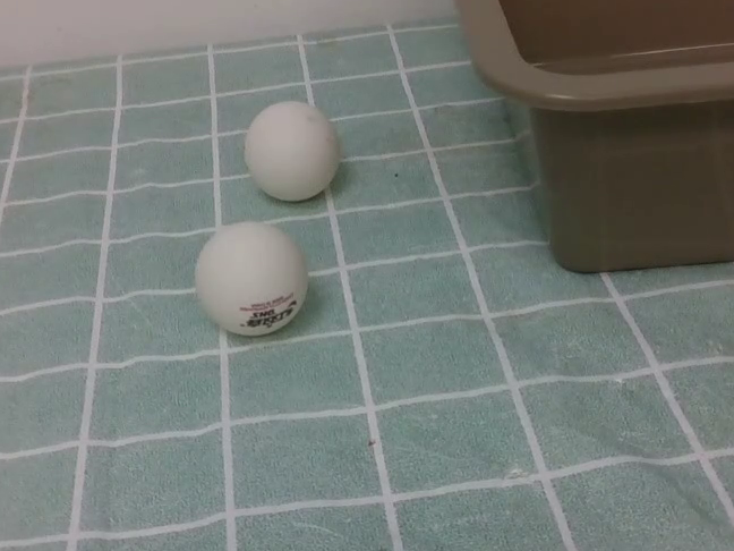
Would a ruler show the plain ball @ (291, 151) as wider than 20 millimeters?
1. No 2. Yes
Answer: 2
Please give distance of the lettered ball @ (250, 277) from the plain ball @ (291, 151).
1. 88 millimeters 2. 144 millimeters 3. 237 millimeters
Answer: 1
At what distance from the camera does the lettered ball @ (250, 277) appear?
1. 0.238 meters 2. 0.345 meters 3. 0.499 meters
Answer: 2
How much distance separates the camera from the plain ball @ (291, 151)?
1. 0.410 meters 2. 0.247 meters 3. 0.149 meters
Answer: 1
